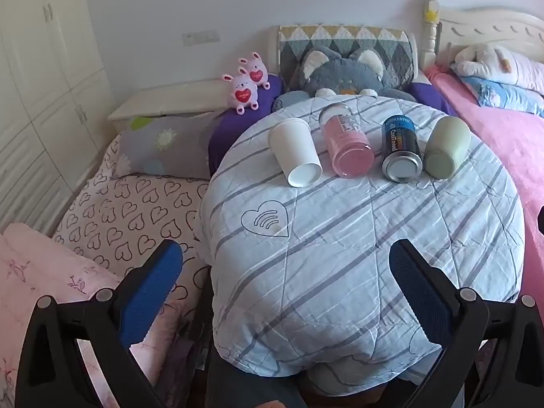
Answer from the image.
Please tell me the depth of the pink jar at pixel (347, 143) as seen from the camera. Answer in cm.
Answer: Looks like 34.5 cm.
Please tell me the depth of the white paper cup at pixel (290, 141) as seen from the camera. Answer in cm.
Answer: Looks like 36.3 cm.
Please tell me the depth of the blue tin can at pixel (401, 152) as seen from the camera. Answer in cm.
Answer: Looks like 32.9 cm.
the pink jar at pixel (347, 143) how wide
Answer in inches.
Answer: 2.4 in wide.
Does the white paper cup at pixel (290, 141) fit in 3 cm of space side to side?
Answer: no
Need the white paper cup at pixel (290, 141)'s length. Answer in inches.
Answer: I make the white paper cup at pixel (290, 141) about 4.1 in.
